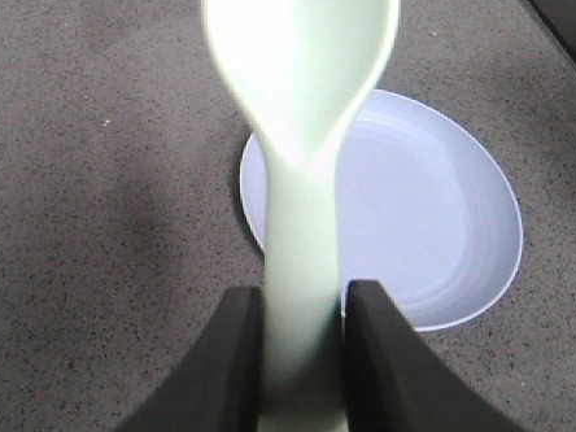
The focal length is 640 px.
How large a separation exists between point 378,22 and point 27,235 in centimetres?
37.1

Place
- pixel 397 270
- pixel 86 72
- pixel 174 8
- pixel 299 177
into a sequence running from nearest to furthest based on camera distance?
1. pixel 299 177
2. pixel 397 270
3. pixel 86 72
4. pixel 174 8

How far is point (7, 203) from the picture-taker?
0.45 meters

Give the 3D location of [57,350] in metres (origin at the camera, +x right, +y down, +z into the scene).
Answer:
(-0.141, 0.082, 0.403)

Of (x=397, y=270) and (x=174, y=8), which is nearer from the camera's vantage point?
(x=397, y=270)

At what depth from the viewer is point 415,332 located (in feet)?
0.32

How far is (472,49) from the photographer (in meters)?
0.66

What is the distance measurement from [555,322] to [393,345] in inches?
17.37

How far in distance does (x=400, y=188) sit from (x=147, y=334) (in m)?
0.23

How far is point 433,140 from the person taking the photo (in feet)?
1.79

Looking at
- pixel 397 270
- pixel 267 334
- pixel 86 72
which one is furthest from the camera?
pixel 86 72

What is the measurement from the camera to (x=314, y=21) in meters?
0.13

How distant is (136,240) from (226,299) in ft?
1.18

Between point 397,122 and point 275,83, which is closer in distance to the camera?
point 275,83

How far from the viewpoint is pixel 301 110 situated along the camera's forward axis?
0.13 m

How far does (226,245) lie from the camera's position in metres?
0.47

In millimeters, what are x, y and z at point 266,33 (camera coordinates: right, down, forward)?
(-4, -38, 130)

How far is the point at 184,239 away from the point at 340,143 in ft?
1.14

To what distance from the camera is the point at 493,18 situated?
2.282 feet

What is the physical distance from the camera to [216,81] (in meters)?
0.56

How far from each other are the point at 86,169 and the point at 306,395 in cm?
40.8

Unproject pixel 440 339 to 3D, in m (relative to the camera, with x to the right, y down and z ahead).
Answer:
(0.108, 0.087, 0.460)

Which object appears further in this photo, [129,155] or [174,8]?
[174,8]
